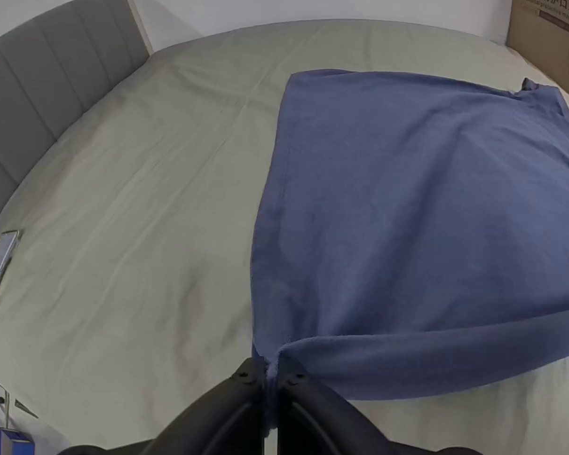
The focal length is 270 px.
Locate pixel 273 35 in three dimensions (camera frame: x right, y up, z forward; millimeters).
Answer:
(-27, 585, 678)

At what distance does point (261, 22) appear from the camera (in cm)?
84.4

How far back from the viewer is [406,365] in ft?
0.37

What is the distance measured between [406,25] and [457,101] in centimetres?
67.1

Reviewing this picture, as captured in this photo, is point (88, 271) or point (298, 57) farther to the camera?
point (298, 57)

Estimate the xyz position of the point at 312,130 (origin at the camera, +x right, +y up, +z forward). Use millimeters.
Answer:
(35, 117, 311)

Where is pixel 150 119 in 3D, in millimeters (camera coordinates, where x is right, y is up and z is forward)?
(-237, 197, 416)

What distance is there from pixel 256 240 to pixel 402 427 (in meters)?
0.18

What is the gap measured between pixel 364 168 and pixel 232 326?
19.3 centimetres

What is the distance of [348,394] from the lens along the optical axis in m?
0.12

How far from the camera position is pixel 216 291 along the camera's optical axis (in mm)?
199

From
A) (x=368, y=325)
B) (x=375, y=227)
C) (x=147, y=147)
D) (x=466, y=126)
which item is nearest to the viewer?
(x=368, y=325)

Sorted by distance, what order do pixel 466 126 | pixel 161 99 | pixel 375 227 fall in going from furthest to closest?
pixel 161 99, pixel 466 126, pixel 375 227

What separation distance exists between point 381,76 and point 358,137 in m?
0.20

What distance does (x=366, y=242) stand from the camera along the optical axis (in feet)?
0.67

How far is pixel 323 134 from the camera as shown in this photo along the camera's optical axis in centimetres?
30.4

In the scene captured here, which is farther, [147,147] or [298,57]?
[298,57]

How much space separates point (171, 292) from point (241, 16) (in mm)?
1080

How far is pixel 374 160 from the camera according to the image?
264mm

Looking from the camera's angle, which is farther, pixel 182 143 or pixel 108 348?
pixel 182 143

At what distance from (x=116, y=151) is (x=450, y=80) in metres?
0.58

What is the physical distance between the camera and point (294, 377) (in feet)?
0.28

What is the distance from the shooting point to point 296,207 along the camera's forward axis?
0.24 m
